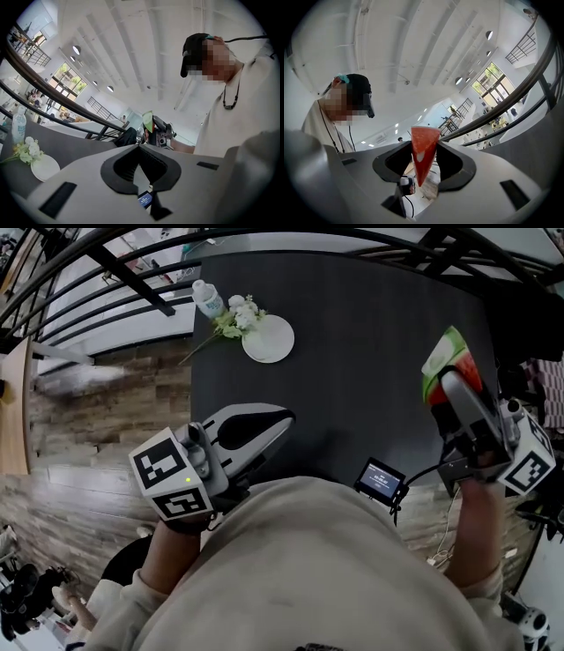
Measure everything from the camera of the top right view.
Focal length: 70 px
further back: the spot at pixel (x=455, y=151) or the red wedge located at (x=424, y=136)	The red wedge located at (x=424, y=136)
further back: the spot at pixel (x=396, y=152) or the spot at pixel (x=436, y=140)	The spot at pixel (x=436, y=140)
further back: the spot at pixel (x=423, y=155) or the spot at pixel (x=412, y=133)	The spot at pixel (x=412, y=133)
estimated depth of the spot at pixel (x=416, y=164)	75 mm
viewer distance to the spot at pixel (x=450, y=145)	75 mm
point-to-point distance the red wedge located at (x=424, y=136)–the spot at pixel (x=423, y=155)	26 mm
3D distance between the spot at pixel (x=455, y=151) and the spot at pixel (x=412, y=133)	64 mm
